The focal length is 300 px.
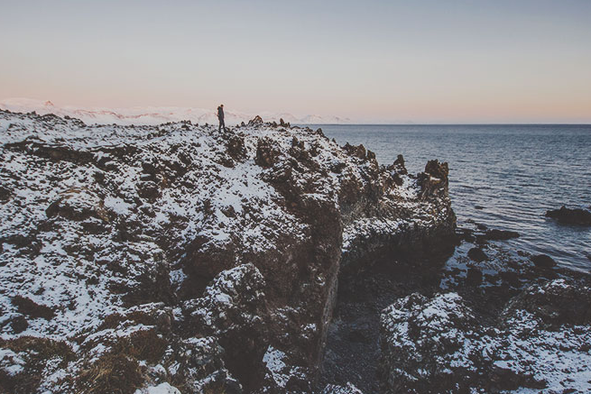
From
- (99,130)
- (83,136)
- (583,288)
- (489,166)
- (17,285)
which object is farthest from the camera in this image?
(489,166)

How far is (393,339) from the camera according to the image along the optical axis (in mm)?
12978

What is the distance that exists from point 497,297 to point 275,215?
18.1 meters

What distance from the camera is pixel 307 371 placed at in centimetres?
1513

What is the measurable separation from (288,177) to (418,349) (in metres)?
13.9

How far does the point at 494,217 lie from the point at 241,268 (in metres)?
37.1

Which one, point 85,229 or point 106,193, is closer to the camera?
point 85,229

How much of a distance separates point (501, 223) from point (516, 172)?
3704 cm

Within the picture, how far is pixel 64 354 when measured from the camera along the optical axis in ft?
28.2

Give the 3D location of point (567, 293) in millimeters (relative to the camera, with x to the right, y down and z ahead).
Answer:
(11430, 4066, 13455)

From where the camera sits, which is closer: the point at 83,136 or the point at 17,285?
the point at 17,285

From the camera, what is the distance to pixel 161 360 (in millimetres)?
9461

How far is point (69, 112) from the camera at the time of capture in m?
52.6

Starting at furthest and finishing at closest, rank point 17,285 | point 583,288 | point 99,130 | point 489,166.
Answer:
point 489,166 > point 99,130 > point 583,288 > point 17,285

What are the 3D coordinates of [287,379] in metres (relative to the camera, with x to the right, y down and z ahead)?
(-0.44, 8.54, 14.20)

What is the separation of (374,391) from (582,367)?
833 centimetres

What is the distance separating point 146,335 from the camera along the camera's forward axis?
9.97 metres

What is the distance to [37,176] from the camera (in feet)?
52.8

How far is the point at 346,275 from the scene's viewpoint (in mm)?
24659

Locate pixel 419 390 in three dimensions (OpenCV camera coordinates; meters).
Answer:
(4.38, 6.95, 11.17)

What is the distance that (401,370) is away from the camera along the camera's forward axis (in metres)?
12.0

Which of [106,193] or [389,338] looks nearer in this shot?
[389,338]

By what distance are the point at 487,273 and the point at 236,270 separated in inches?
911
